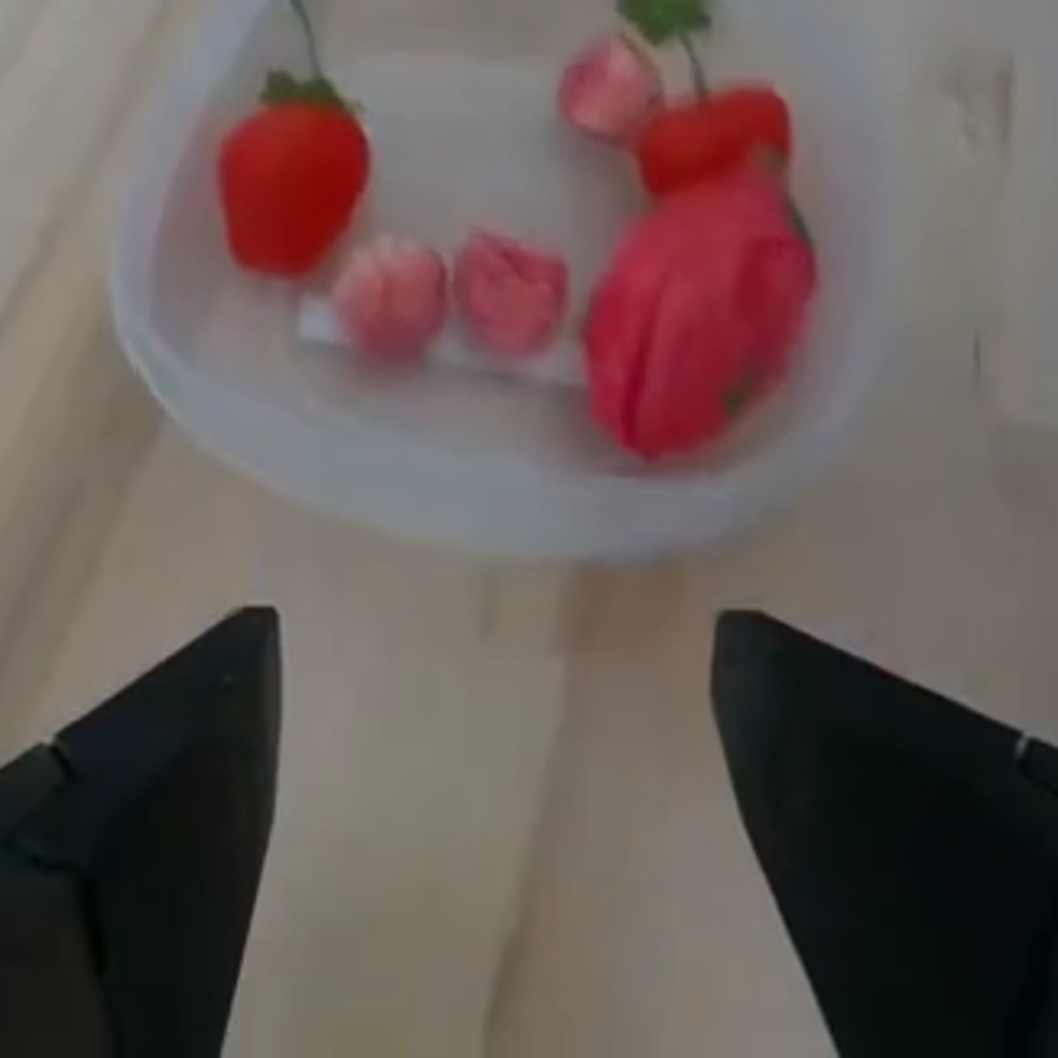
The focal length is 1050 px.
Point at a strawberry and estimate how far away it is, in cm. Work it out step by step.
Location: (293, 180)
Endpoints: (247, 120), (368, 174)
Size in pixels = √((368 − 247)² + (174 − 120)²) = 133 px
Actual size ≈ 3.2 cm
Distance = focal length × actual size / size in pixels = 1050 × 3.2 / 133 = 25.3 cm
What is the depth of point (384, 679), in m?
0.239
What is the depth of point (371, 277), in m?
0.254
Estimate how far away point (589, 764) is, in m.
0.232
